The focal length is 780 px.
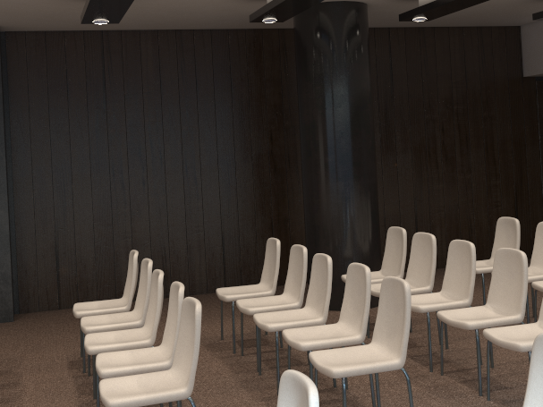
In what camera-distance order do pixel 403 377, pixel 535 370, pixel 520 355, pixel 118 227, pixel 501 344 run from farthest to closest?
pixel 118 227 > pixel 520 355 > pixel 403 377 > pixel 501 344 > pixel 535 370

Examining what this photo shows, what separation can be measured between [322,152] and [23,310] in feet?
12.4

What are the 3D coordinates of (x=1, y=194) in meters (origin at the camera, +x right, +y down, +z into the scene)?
(-2.87, -0.10, 8.30)

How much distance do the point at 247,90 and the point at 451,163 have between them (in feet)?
9.56

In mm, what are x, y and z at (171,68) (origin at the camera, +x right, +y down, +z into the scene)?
(-1184, -1598, 9153)

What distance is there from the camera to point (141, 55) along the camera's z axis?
9040 millimetres

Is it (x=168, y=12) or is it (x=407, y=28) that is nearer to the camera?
(x=168, y=12)

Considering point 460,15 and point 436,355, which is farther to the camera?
point 460,15

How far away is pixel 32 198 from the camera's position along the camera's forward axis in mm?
8780

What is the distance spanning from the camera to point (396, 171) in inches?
397

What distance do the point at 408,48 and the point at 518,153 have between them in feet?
6.95

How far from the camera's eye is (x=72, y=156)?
29.1ft

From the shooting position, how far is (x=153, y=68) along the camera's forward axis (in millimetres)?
9087

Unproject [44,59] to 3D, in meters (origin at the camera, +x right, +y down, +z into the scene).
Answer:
(-2.57, -1.63, 8.72)

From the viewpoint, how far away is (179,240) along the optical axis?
366 inches

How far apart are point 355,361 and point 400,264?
2758mm

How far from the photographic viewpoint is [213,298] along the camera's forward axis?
914 cm

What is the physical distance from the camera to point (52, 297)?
29.2 ft

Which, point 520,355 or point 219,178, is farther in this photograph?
point 219,178

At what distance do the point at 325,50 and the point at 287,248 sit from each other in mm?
2786

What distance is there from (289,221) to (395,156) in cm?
165

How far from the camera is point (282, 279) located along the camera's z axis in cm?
971

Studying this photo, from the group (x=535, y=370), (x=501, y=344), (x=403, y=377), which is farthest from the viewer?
(x=403, y=377)
